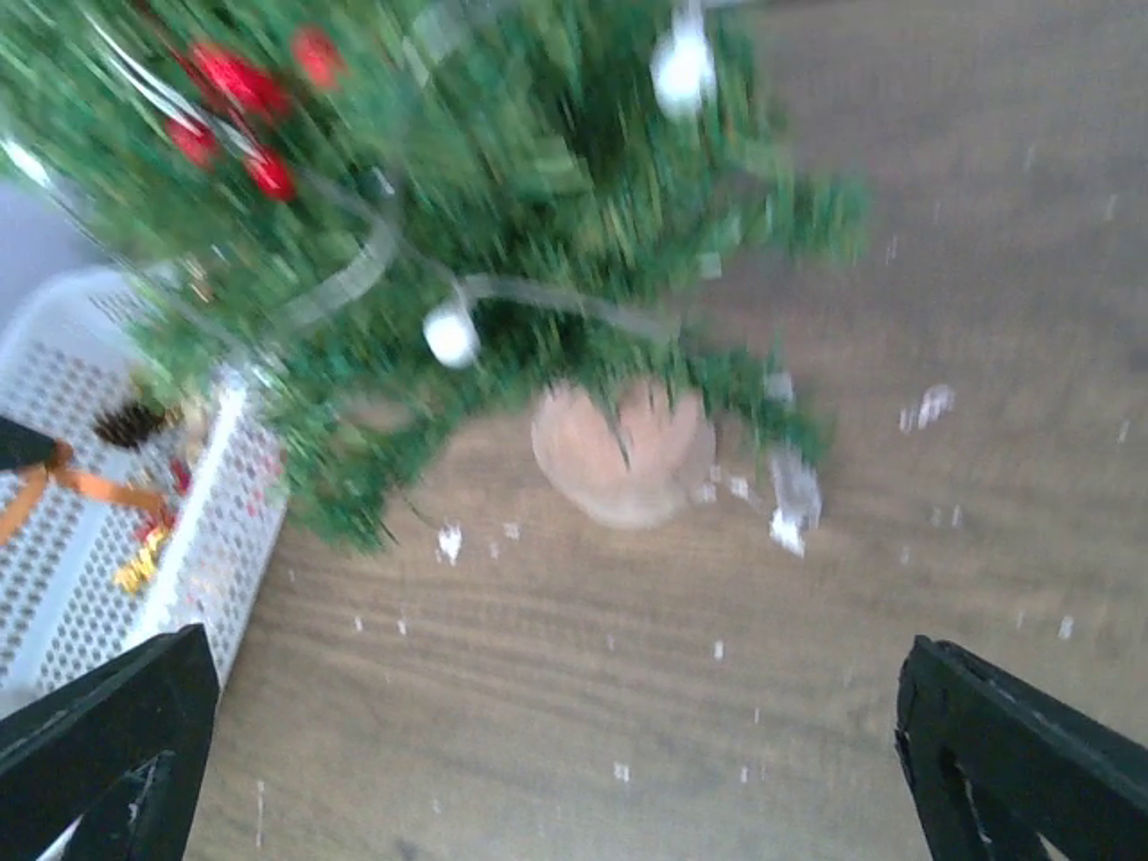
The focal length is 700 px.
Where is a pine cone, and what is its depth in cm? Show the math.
Pixel: (130, 426)
Edges: (123, 404), (139, 444)
Span in the image = sqrt((139 - 123)^2 + (444 - 404)^2) = 43 px
Actual span: about 3.5 cm
Distance from the camera = focal length * actual span / span in the image = 700 * 3.5 / 43 = 57.0 cm
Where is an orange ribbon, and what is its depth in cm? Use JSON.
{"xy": [97, 488], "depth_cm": 42.1}
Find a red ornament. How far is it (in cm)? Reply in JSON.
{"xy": [192, 139], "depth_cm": 15.9}
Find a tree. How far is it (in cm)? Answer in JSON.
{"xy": [499, 142], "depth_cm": 15.2}
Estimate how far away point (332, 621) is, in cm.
45.1
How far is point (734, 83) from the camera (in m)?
0.176
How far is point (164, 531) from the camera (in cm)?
51.8
